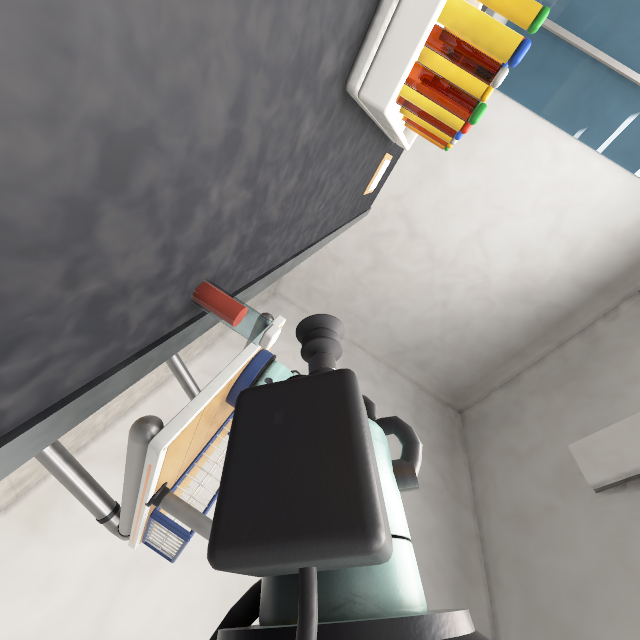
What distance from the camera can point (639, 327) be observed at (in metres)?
2.928

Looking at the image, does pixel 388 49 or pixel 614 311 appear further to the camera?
pixel 614 311

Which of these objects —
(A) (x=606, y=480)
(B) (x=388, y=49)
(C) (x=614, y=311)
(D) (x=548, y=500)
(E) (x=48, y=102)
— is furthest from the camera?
(C) (x=614, y=311)

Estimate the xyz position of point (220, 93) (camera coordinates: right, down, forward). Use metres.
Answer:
(-0.096, -0.218, 0.257)

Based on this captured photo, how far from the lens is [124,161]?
21.4 centimetres

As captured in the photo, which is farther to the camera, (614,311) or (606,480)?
(614,311)

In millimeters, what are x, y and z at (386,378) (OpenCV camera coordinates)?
(1130, 994, 4540)

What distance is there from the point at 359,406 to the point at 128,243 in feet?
0.982

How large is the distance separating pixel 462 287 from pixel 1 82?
168.24 inches

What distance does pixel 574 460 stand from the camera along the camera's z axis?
2.737m

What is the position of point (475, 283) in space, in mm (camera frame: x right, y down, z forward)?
(2162, -507, 3715)

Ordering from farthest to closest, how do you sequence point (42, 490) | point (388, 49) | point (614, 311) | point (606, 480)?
1. point (614, 311)
2. point (606, 480)
3. point (42, 490)
4. point (388, 49)

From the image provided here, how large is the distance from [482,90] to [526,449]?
13.111 ft

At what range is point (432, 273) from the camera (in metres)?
3.837

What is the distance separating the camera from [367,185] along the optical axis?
1.356 m

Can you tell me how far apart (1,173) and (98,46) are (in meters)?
0.095

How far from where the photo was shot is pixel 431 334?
426.2cm

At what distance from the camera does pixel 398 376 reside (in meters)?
4.741

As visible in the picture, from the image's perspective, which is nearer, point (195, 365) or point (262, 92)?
point (262, 92)

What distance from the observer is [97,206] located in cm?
21.5

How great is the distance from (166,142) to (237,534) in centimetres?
29.8

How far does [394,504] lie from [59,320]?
316mm

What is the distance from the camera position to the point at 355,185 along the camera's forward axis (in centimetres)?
109.2
